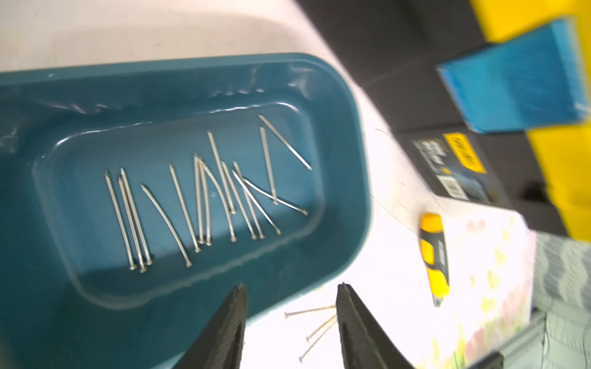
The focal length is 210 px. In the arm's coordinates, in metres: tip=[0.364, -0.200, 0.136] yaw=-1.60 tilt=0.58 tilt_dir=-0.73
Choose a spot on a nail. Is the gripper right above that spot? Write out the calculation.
Nail: at (187, 262)
Spot straight below the gripper: (245, 231)
Gap right in the picture ≈ -0.050 m
Gap up in the picture ≈ -0.019 m
Picture right, in the arm's axes = (cos(yaw), sin(yaw)) = (cos(-1.60), sin(-1.60)) = (-0.029, -1.000)
Picture up, in the arm's axes = (-sin(yaw), cos(yaw)) = (1.000, -0.029)
Move = gap right * picture right + gap up * picture up = -0.050 * (-0.029, -1.000) + (-0.019) * (1.000, -0.029) = (-0.018, 0.051) m
Goal = tip + move = (0.364, -0.200) + (-0.018, 0.051) = (0.346, -0.149) m
Length of the move = sqrt((-0.018)^2 + 0.051^2) = 0.054 m
Lined up (within 0.02 m)? 0.054 >= 0.02, so no
